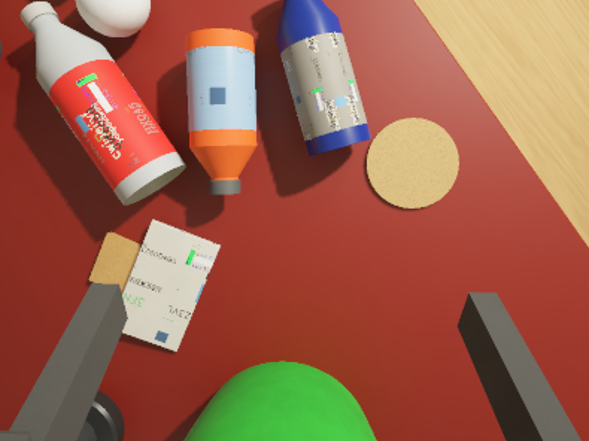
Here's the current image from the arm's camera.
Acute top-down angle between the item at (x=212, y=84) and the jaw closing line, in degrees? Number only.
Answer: 87
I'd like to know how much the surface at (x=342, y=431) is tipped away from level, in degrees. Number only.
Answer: 87
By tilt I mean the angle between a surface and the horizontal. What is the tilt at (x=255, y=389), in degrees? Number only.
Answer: 84
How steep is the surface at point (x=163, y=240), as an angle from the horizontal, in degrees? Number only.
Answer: 9
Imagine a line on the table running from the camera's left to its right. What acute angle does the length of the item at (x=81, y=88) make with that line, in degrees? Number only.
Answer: 56
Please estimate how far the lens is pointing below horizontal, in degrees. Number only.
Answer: 81
